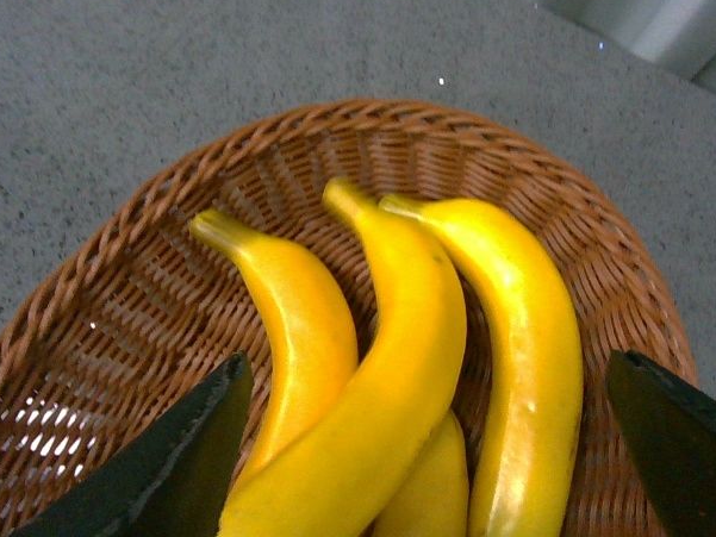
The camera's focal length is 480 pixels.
[request] To measure how far the banana located at (522, 482) is from the gripper, holding the tape's zero end at the banana located at (522, 482), which way would the tape run as seen from the camera, left or right?
[reply] Left.
[request] Which vertical edge of the picture, left or right, is furthest from the banana located at (522, 482)?
[reply] Left.
